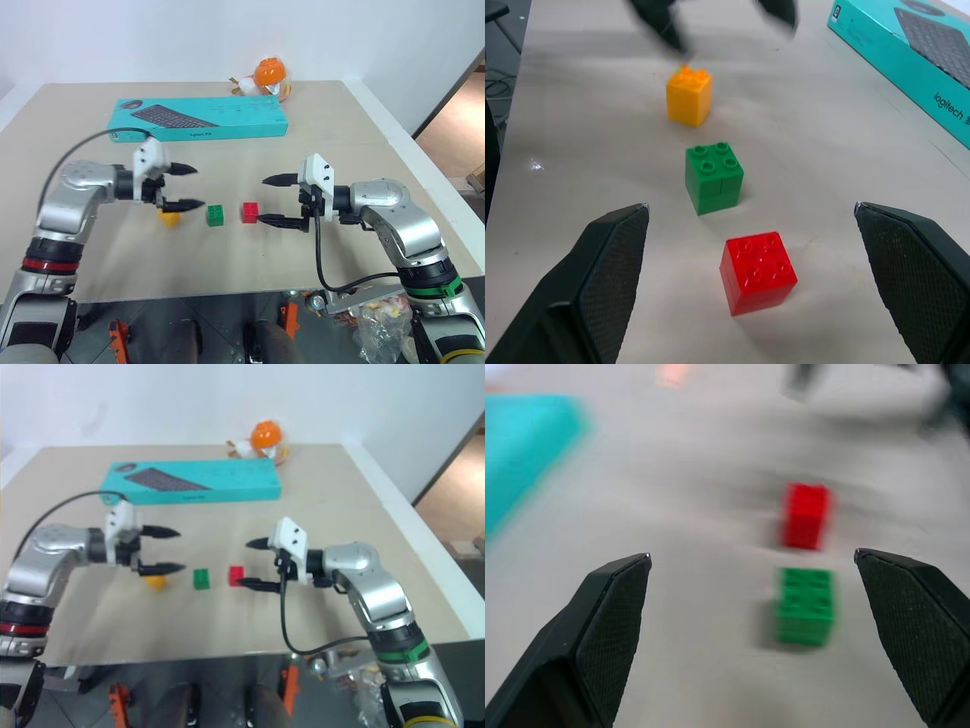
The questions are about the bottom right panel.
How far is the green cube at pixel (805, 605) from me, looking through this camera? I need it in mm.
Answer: About 154 millimeters.
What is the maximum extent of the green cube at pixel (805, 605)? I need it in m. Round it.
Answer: About 0.04 meters.
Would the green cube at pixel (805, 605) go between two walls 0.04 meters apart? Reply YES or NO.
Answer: YES.
